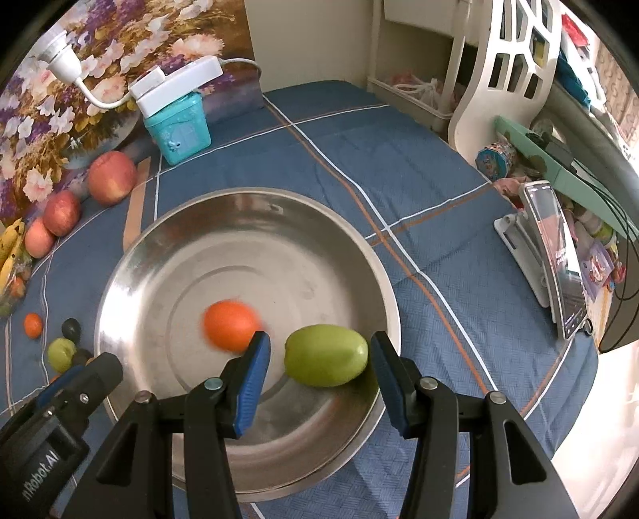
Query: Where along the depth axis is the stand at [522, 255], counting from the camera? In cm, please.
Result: ~19.5 cm
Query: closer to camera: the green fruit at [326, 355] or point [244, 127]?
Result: The green fruit at [326, 355]
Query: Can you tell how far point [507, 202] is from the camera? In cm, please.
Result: ~23.7 cm
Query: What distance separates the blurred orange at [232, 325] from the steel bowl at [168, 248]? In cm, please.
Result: ~10.9 cm
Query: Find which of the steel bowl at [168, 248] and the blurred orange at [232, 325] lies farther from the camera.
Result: The steel bowl
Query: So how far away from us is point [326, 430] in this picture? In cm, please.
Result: ~13.2 cm
